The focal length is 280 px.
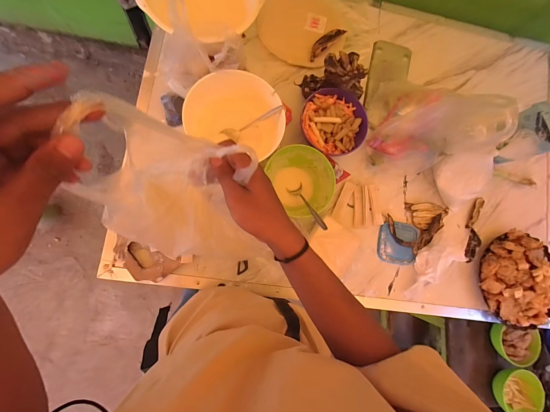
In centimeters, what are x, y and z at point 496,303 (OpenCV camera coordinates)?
(52.4, 23.1, 65.2)

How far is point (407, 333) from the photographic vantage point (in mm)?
1360

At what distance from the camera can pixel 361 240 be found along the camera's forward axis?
0.64m

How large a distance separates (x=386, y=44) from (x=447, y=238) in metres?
0.50

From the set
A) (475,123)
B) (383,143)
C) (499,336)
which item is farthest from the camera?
(499,336)

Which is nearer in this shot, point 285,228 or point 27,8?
point 285,228

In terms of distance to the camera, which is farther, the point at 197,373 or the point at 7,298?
the point at 7,298

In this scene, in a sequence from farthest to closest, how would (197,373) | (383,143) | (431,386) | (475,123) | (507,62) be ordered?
(507,62) > (383,143) > (475,123) > (197,373) > (431,386)

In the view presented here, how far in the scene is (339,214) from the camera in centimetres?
64.7

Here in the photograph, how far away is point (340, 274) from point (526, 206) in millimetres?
561

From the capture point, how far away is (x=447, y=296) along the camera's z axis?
66.8 centimetres

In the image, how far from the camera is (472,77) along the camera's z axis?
2.418ft

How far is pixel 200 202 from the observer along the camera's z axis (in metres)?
0.31

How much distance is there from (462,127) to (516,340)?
2.672ft

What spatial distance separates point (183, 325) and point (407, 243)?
0.52 metres

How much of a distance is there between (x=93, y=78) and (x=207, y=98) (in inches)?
45.36

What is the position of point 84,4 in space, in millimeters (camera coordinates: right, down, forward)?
(-732, -777, 1064)

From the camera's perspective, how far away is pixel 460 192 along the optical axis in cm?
61.9

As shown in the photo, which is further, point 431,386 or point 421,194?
point 421,194

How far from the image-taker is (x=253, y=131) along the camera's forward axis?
0.61 metres

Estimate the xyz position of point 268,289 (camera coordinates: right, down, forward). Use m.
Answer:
(-0.014, 0.182, 0.603)

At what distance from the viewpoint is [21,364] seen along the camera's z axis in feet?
0.75

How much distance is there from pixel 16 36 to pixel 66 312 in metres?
1.22
